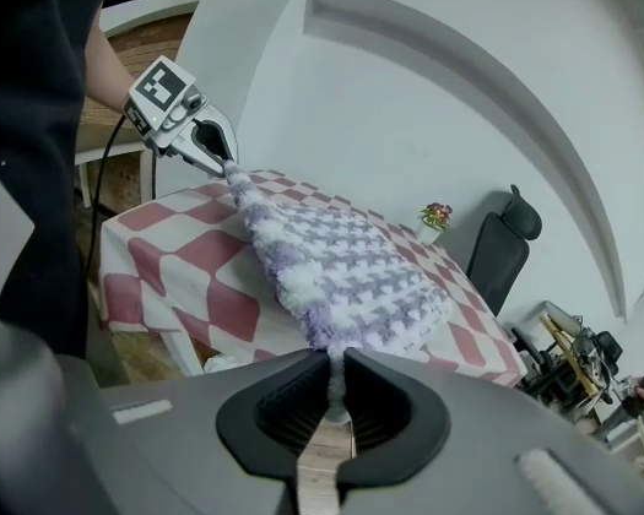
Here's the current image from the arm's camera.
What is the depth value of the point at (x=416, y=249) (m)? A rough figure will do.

0.53 m

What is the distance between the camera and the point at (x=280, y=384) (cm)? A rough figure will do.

6 cm

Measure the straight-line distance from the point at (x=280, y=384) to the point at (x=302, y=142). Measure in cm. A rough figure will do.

80 cm

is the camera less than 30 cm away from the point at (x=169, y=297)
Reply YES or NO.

YES

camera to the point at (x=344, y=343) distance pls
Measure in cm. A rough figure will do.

10 cm

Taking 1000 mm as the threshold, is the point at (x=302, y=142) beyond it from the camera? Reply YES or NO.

NO

